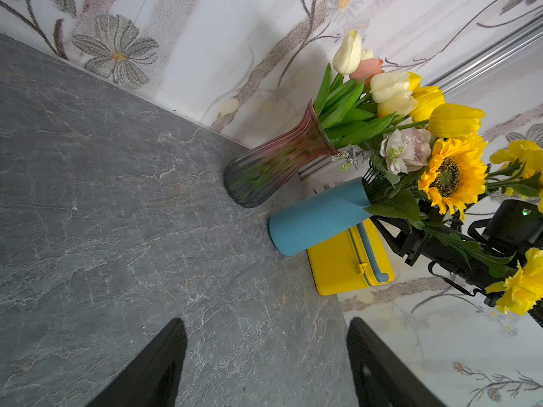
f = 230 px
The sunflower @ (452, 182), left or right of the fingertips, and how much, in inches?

Right: 8.9 in

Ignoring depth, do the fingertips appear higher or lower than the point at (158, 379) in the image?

Higher

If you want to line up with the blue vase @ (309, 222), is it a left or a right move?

Right

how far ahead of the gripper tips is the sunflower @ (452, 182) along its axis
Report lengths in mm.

191 mm

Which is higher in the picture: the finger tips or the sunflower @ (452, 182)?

The sunflower @ (452, 182)

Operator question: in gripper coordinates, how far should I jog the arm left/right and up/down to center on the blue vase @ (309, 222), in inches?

Right: 3.5 in, then down: 5.8 in

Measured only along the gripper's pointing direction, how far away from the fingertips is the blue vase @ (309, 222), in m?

0.317 m

